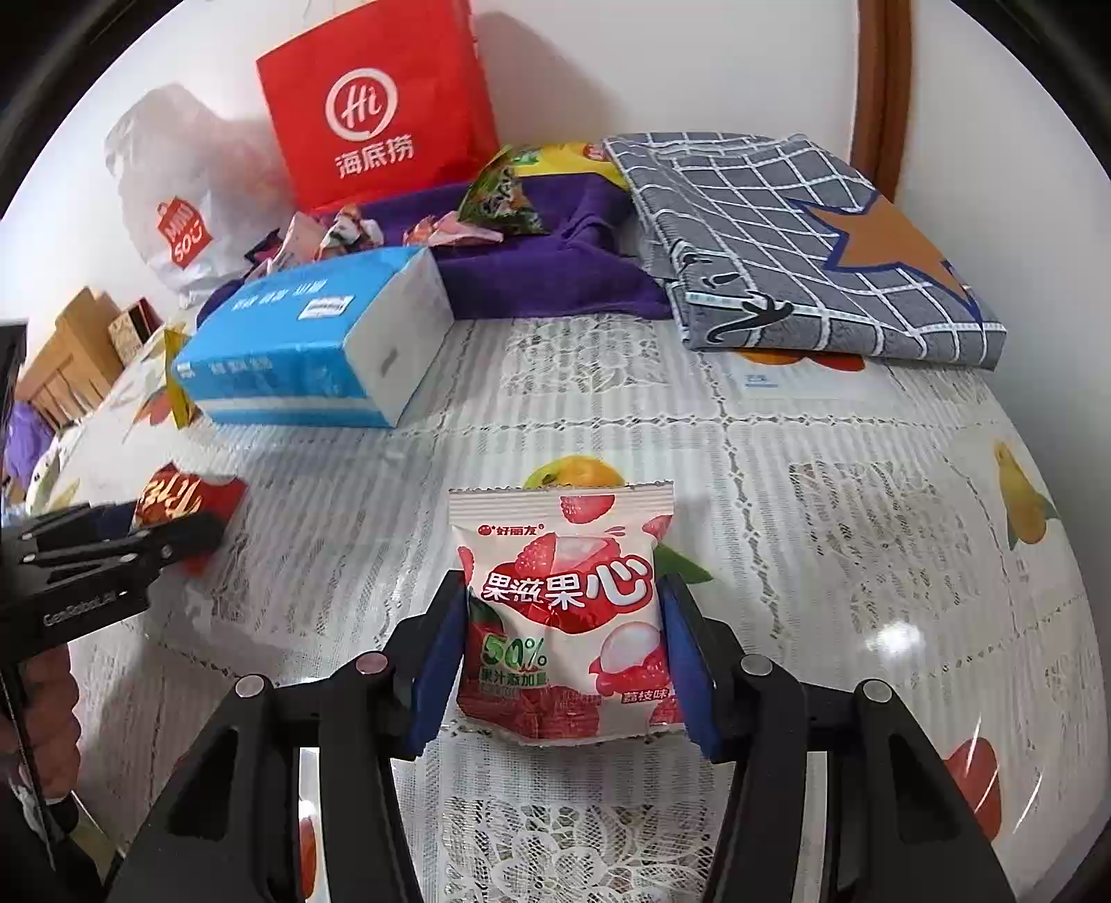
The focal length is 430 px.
Give the depth of the lychee gummy packet @ (564, 660) relative to the camera.

Approximately 0.097 m.

How much jaw opening does the lychee gummy packet @ (564, 660) require?

Probably around 0.048 m.

When you look at this photo, can you tell me which of the two, the red bag @ (368, 139) or the purple cloth @ (569, 271), is positioned farther away from the camera that took it?

I think the red bag.

